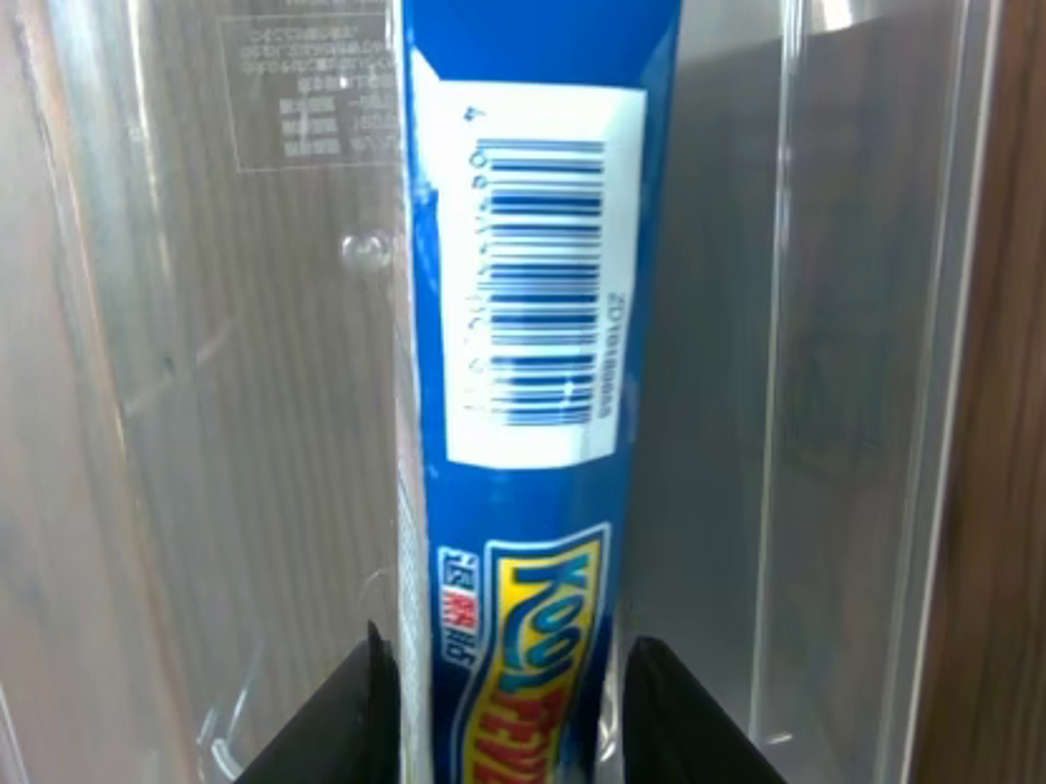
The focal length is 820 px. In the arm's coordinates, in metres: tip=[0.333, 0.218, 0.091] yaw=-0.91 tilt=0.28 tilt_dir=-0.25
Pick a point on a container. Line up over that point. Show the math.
Container: pixel (69, 505)
Going straight down, the gripper lands at: (417, 447)
Gap right in the picture ≈ -0.078 m
Gap up in the picture ≈ -0.012 m
Picture right, in the arm's axes = (cos(yaw), sin(yaw)) = (cos(-0.91), sin(-0.91)) = (0.614, -0.790)
Picture up, in the arm's axes = (-sin(yaw), cos(yaw)) = (0.790, 0.614)
Move = gap right * picture right + gap up * picture up = -0.078 * (0.614, -0.790) + (-0.012) * (0.790, 0.614) = (-0.057, 0.054) m
New position = tip + move = (0.333, 0.218) + (-0.057, 0.054) = (0.276, 0.272) m
Length of the move = sqrt((-0.057)^2 + 0.054^2) = 0.079 m
Already lined up (within 0.02 m)? 0.079 >= 0.02, so no
